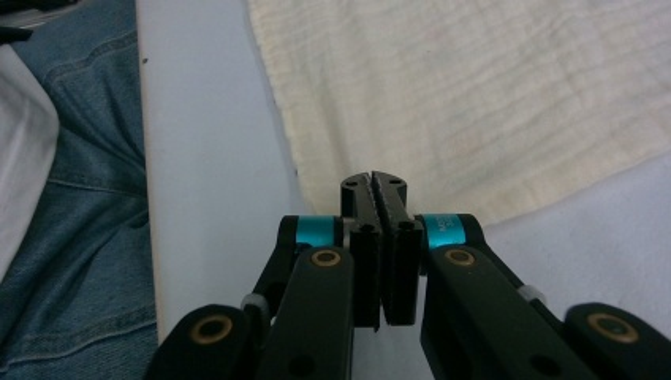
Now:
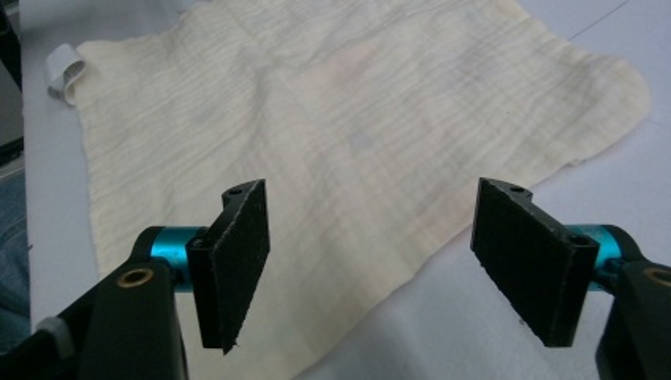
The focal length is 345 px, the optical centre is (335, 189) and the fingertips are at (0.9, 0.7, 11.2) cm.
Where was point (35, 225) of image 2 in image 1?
[150, 36]
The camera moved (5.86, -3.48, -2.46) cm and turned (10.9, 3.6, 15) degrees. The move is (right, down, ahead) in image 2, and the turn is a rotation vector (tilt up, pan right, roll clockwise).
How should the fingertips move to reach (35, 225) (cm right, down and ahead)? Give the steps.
Same point in image 1: (150, 36)
Lens distortion: small
Without the rotation = (150, 36) rotated by (-10.9, -3.6, -15) degrees = (107, 158)
Disparity in x = 107 − 35 = 72 px
Pixels from centre = 107 − 335 = -228 px
Depth = (focal length × move right − pixels from centre × move ahead) / disparity = (345 × 5.86 − (-228) × (-2.46)) / 72 = (2021.7 − 560.88) / 72 = 1460.82 / 72 = 20.3 cm
Right of the camera ≈ -17.8 cm
Down from the camera ≈ 2.2 cm
From the fingertips = (right, down, depth) − fingertips = (-17.8, 2.2, 20.3) − (0.9, 0.7, 11.2) = (-18.7, 1.5, 9.1) cm
If I closed now, would that point be between the fingertips? no
